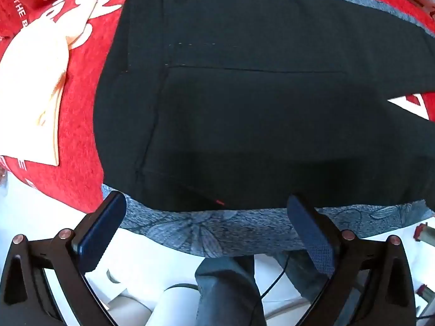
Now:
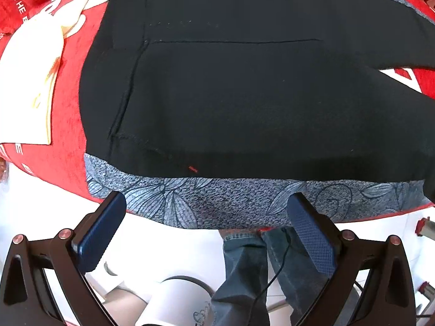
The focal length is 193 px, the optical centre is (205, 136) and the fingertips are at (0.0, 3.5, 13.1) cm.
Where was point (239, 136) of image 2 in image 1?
[265, 171]
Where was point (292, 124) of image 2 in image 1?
[313, 157]
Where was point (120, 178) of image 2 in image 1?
[145, 213]
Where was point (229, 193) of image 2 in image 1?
[254, 223]
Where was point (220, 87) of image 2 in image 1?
[247, 120]
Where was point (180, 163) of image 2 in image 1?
[208, 197]
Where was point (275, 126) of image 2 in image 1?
[299, 159]
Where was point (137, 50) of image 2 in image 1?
[158, 75]
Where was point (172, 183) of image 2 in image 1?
[199, 217]
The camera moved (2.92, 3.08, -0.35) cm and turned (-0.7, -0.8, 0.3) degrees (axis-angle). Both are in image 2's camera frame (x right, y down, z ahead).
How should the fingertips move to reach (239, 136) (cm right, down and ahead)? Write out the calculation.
In image 1: (265, 171)
Lens distortion: small
Corrected for the turn = (265, 171) rotated by (0.7, 0.8, -0.3) degrees = (268, 168)
Parallax in y = 168 - 136 = 32 px
Pixels from centre = 168 - 136 = 32 px
Depth = (focal length × move down - pixels from centre × move ahead) / parallax = (193 × 3.08 - 32 × (-0.35)) / 32 = (594.44 - (-11.2)) / 32 = 605.64 / 32 = 18.9 cm
Right of the camera = (x - centre x) × depth / focal length = (239 - 205) × 18.9 / 193 = 3.3 cm
Down from the camera = (y - centre y) × depth / focal length = (136 - 136) × 18.9 / 193 = 0.0 cm
From the fingertips = (right, down, depth) - fingertips = (3.3, 0.0, 18.9) - (0.0, 3.5, 13.1) = (3.3, -3.5, 5.8) cm
Would the fingertips close on that exact spot? no
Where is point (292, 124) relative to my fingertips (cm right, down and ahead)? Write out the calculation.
In image 1: (313, 157)
Lens distortion: too large to triangulate
Depth by eye ≈ 17.7 cm
Right of the camera ≈ 8.5 cm
Down from the camera ≈ -1.1 cm
From the fingertips = (right, down, depth) - fingertips = (8.5, -1.1, 17.7) - (0.0, 3.5, 13.1) = (8.5, -4.6, 4.6) cm
Would the fingertips close on that exact spot? no
